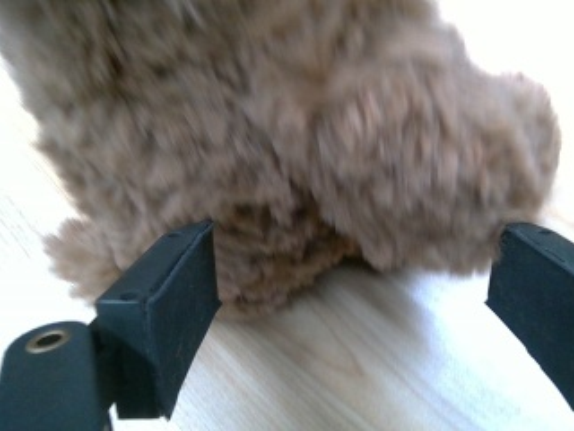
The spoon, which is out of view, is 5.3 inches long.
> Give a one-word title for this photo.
Fluffy
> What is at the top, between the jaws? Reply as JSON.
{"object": "brown plush toy"}
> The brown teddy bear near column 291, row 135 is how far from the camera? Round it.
9 cm
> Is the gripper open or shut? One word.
Open
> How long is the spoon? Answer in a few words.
5.3 inches
